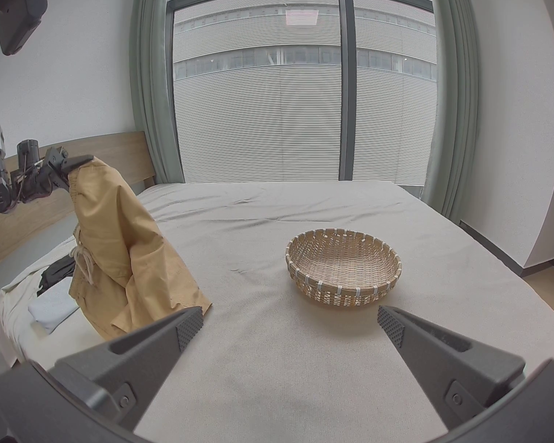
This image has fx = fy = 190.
Judging by depth only, is the spot at (332, 217) nearer to the viewer than the spot at (327, 258)? (yes/no) -> no
Is the spot at (287, 340) more in the foreground than the spot at (149, 81)? (yes/no) -> yes
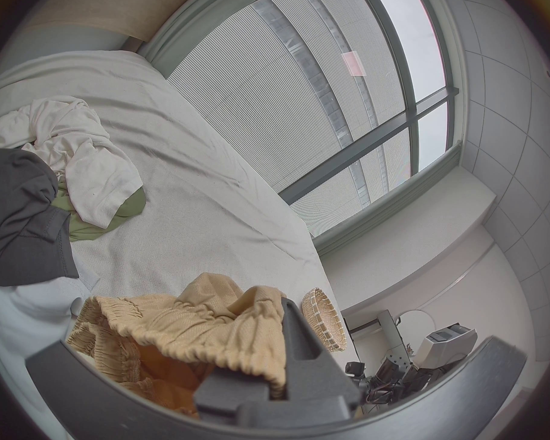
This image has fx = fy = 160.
Judging by depth only, is the spot at (395, 291) nearer to the viewer than the spot at (171, 162)? (yes/no) -> no
Is the spot at (153, 277) more in the foreground than the spot at (333, 267)? (yes/no) -> yes
